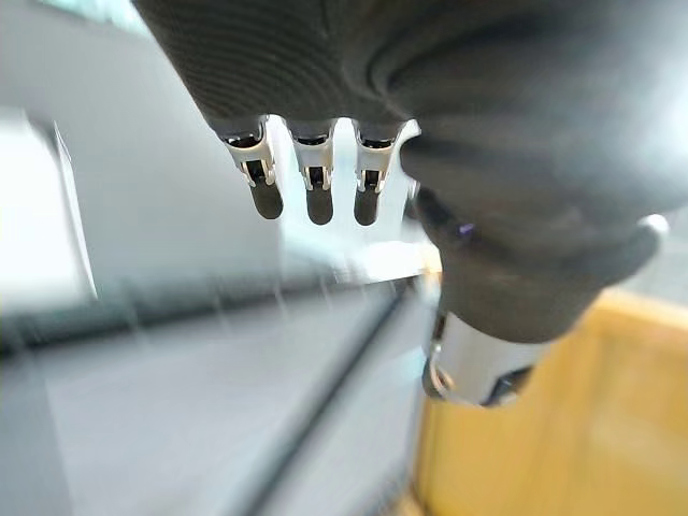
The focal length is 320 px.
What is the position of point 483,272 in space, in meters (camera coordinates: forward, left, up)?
(0.082, -0.033, -0.001)

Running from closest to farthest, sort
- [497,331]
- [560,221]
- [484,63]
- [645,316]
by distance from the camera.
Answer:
[484,63]
[560,221]
[497,331]
[645,316]

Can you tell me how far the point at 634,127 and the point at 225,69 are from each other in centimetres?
6.5

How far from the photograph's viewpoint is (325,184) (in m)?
0.178

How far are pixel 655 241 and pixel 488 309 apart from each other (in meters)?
0.040

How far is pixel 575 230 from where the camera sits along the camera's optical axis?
0.064 m

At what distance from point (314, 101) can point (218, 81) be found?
0.020 metres

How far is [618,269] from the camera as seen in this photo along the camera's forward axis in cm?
6.6

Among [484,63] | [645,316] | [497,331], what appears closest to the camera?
[484,63]

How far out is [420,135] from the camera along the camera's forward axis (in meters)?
0.062

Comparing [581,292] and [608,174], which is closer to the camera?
[608,174]

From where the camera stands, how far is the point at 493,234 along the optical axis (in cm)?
7.2

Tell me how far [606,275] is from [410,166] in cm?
4.8

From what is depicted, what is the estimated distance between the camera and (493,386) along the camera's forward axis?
0.125 m

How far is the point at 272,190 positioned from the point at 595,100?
0.499ft

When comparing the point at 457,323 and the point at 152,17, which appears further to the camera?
the point at 457,323

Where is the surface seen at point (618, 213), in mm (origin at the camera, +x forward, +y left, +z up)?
(59, -48, 10)

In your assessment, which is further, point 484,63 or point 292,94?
point 292,94

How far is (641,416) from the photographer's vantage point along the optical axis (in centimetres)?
38.6

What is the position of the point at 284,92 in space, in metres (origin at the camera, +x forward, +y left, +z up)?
(0.066, 0.014, 0.036)

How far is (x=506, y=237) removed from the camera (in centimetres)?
7.1

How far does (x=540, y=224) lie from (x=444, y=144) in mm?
26

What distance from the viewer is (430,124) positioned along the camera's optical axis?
0.186 ft
